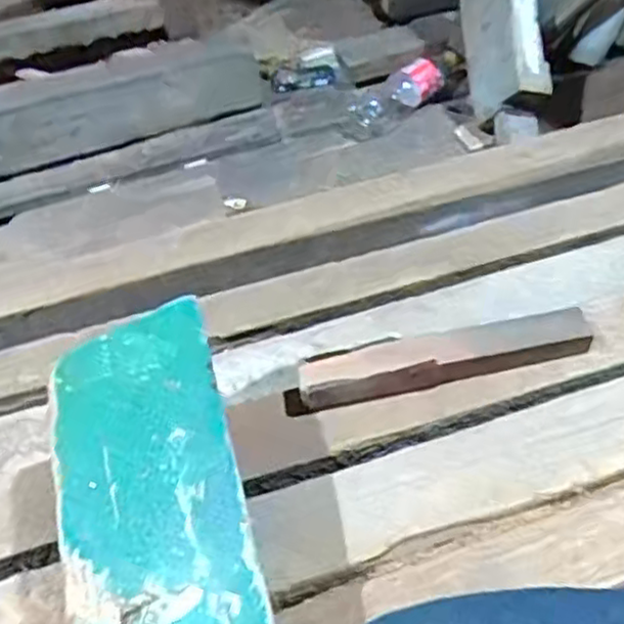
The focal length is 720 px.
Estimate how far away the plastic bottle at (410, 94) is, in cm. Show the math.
Edge pixels: (348, 130), (458, 55)
True size ≈ 21.0 cm
Apparent size = √((458 - 348)² + (130 - 55)²) = 133 px
Depth = focal length × true size / apparent size = 720 × 21.0 / 133 = 113.7 cm
